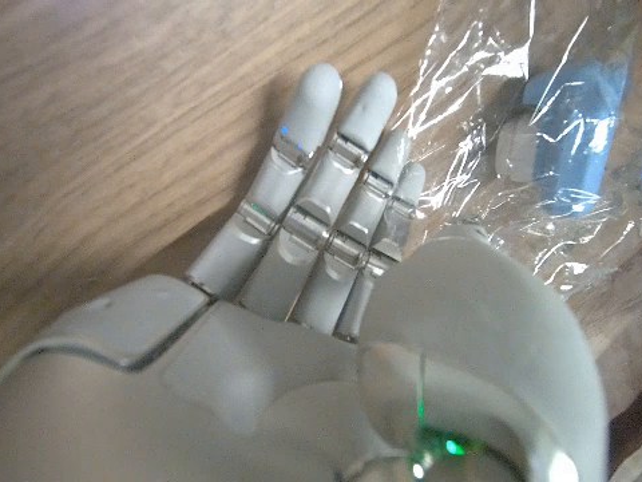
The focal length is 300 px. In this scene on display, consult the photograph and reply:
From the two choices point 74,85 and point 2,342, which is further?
point 2,342

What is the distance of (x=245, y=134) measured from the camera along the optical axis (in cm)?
11.3

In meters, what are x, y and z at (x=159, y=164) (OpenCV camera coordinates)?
(-0.056, -0.025, 0.105)

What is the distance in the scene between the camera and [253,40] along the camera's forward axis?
9.9 centimetres

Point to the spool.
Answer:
(571, 121)

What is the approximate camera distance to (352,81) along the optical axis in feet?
0.392

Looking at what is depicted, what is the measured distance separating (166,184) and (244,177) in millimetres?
28

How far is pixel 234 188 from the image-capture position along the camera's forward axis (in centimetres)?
12.2

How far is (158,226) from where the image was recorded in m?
0.116

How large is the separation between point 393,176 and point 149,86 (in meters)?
0.089

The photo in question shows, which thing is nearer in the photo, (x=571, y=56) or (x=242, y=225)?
(x=242, y=225)

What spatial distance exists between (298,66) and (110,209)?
81 mm

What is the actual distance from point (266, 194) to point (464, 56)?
0.110 m

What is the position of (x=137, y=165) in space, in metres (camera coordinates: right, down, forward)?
(-0.062, -0.024, 0.102)

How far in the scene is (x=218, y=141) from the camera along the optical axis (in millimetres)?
110

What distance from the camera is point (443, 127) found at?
0.147m

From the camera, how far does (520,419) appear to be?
0.152 feet

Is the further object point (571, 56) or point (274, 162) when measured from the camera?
point (571, 56)
